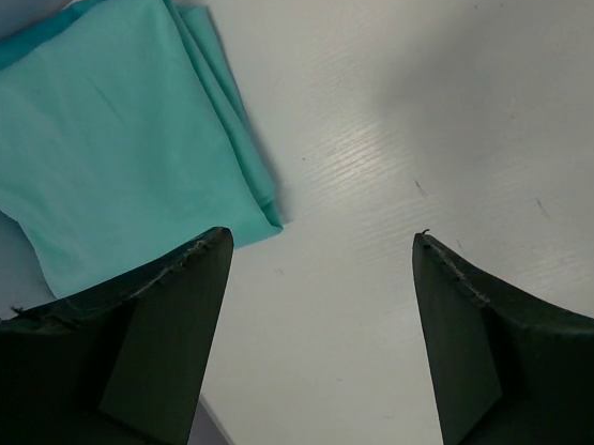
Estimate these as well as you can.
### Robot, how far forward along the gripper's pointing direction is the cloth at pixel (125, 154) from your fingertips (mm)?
140mm

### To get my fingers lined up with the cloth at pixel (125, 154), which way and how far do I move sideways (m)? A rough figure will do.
left by 0.15m

